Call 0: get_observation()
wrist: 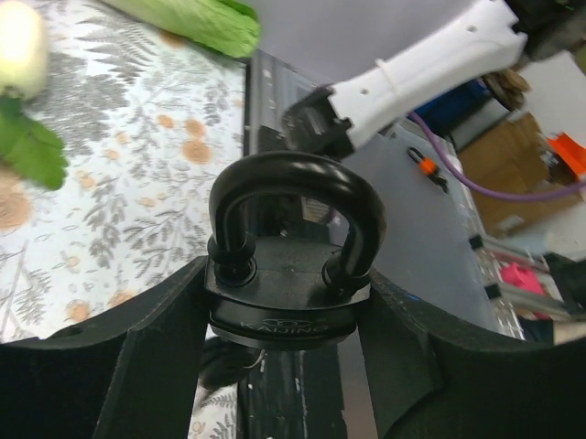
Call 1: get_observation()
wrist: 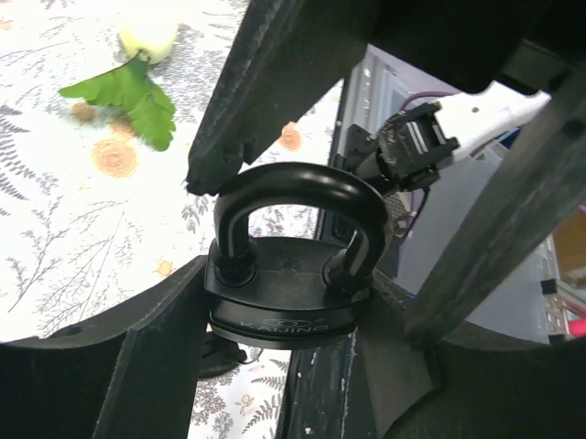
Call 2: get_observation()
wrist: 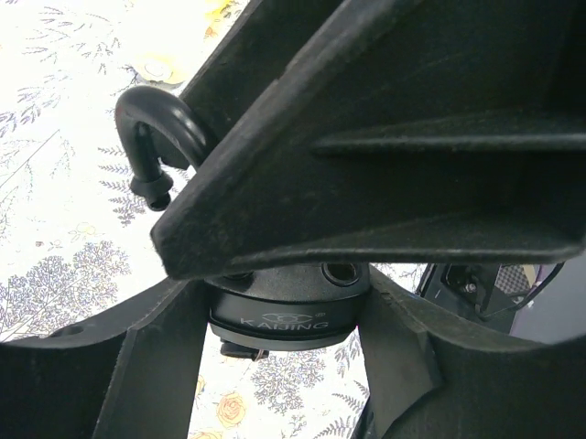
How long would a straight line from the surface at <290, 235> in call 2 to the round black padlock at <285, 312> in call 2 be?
Around 4.7 centimetres

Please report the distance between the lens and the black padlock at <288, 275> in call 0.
Around 11.5 centimetres

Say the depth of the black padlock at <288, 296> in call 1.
Around 10.9 centimetres

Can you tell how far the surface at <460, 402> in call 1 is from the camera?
Around 6.1 centimetres

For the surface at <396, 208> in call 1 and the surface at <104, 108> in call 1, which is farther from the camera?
The surface at <396, 208> in call 1

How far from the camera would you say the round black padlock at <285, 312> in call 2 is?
Around 10.8 centimetres

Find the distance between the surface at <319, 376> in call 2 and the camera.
Around 35.6 centimetres

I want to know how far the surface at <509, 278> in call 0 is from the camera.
Around 75.2 centimetres

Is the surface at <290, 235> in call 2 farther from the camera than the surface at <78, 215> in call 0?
No

